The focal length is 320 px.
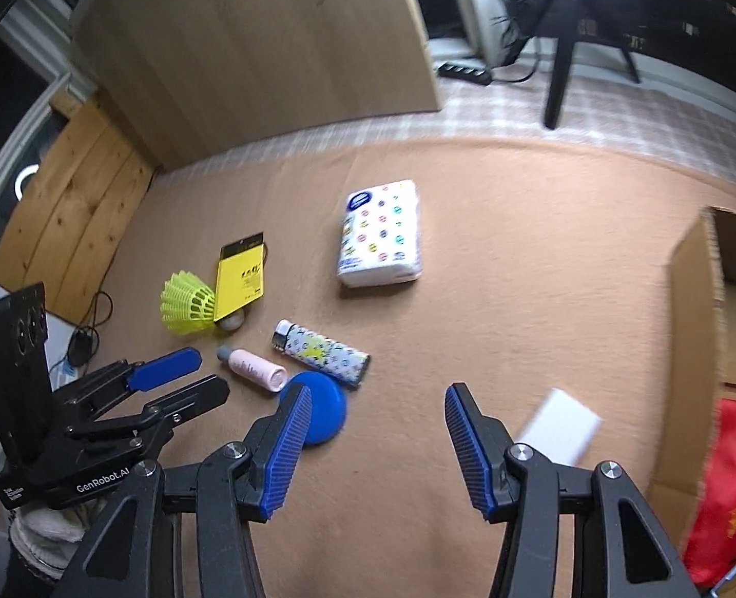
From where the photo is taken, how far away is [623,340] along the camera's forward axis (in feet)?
0.468

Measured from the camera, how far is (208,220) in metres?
0.354

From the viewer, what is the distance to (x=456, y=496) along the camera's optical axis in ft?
0.494

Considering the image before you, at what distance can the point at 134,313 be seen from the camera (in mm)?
362

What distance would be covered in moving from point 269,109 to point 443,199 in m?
0.265

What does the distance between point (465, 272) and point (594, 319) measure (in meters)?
0.090

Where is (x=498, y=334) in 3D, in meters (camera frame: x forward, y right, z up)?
(0.177, 0.078, -0.021)

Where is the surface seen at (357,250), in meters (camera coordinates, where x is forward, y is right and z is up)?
(0.205, -0.007, 0.031)

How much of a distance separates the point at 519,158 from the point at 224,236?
11.94 inches

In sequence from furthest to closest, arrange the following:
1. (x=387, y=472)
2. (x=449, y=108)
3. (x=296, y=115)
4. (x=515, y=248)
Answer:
(x=296, y=115)
(x=449, y=108)
(x=515, y=248)
(x=387, y=472)

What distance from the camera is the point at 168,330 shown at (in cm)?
30.9

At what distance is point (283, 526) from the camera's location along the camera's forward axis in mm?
179

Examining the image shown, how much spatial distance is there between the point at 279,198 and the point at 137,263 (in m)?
0.309

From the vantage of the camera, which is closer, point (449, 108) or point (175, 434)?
point (175, 434)

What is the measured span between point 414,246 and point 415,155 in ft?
0.367

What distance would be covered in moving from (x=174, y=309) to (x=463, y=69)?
38.8 cm

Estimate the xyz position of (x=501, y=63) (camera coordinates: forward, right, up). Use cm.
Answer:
(26.8, 15.2, 27.6)

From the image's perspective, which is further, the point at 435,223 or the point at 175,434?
the point at 175,434

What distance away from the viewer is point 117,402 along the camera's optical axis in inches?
6.24

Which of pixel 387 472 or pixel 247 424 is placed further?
pixel 247 424

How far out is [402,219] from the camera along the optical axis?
202 mm

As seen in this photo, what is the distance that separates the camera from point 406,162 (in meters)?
0.257

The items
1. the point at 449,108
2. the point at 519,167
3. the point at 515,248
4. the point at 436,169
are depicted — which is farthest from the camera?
the point at 449,108
